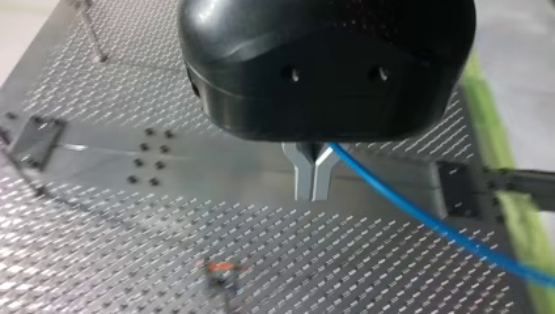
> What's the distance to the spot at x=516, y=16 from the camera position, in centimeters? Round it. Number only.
91
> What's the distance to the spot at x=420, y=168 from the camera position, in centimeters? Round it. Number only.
62
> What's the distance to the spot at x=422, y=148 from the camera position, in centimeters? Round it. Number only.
65
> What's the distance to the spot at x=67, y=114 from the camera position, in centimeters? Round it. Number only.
63
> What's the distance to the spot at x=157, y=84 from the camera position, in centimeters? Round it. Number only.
68
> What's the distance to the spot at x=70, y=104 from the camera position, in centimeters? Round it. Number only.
64
